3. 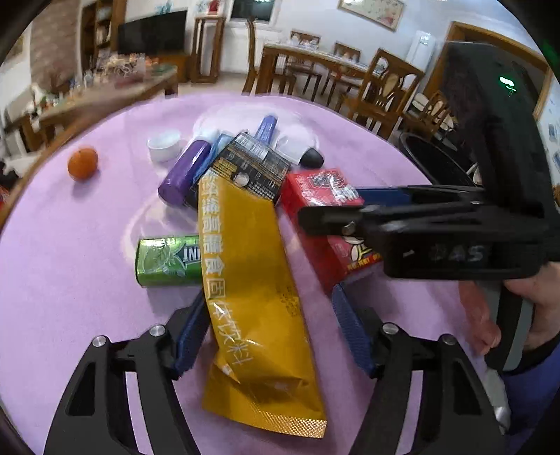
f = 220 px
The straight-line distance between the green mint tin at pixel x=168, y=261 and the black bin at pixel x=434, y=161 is 59 cm.
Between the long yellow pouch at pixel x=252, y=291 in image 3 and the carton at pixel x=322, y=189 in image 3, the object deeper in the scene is the carton.
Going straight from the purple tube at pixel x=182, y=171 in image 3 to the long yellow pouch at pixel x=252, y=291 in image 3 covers 10 cm.
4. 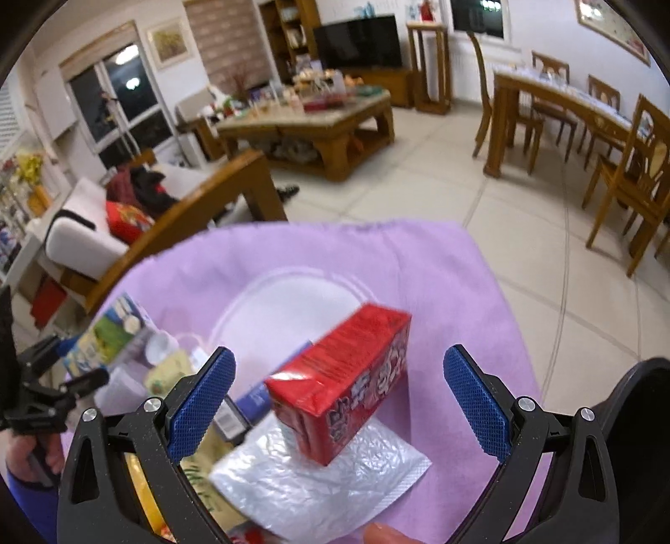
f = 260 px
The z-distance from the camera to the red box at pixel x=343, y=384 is 10 cm.
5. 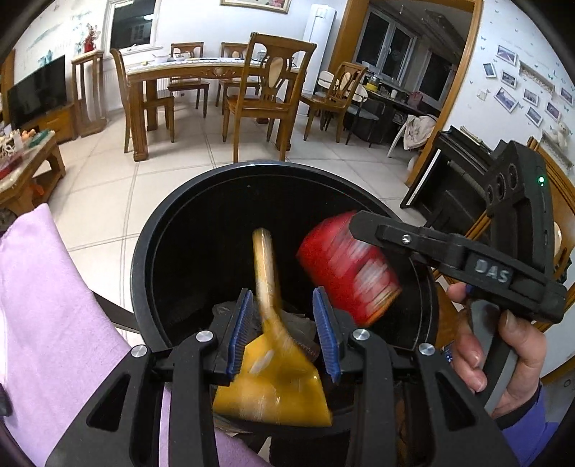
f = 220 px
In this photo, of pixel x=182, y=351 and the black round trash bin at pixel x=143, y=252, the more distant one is the black round trash bin at pixel x=143, y=252.
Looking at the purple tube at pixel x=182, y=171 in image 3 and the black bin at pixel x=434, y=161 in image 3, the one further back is the black bin.
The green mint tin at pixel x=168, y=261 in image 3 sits 11 cm from the camera.
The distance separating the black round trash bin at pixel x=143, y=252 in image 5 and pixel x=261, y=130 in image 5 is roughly 242 cm.
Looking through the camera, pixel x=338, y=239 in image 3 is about 12 cm away.
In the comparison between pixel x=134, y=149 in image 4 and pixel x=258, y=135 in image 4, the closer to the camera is pixel x=258, y=135 in image 4.
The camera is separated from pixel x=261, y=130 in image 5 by 222 cm.
